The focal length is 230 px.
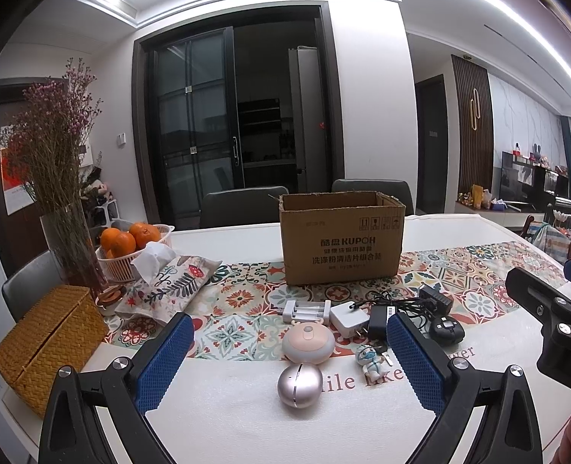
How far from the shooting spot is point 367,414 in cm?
18.6

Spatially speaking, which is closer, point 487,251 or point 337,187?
point 487,251

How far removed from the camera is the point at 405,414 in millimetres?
172

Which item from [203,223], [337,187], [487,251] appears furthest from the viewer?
[337,187]

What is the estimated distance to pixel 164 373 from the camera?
0.071 metres

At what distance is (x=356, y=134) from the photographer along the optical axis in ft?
4.750

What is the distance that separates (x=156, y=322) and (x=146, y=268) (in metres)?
0.097

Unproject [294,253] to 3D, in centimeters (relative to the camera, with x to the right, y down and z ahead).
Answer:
(1.6, 3.7, 41.0)

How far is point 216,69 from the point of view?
1382 mm

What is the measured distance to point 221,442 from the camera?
0.540 ft

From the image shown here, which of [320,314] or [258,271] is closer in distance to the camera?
[320,314]

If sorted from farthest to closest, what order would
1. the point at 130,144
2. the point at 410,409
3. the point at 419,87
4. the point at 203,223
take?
the point at 419,87 → the point at 130,144 → the point at 203,223 → the point at 410,409

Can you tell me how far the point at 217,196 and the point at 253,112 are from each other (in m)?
2.353

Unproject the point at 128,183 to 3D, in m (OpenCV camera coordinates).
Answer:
(-1.271, -0.415, 1.564)

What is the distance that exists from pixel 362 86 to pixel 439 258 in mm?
1364

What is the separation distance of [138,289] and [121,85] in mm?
1936

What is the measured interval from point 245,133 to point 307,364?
311.6cm

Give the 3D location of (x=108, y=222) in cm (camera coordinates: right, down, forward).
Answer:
(-142.1, -10.5, 148.1)

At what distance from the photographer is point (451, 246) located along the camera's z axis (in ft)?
1.757

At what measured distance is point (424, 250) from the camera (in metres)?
0.534

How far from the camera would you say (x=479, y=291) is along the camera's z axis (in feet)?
1.120

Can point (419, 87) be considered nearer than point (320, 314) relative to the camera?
No

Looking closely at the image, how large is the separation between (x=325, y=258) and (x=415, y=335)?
33.6 cm
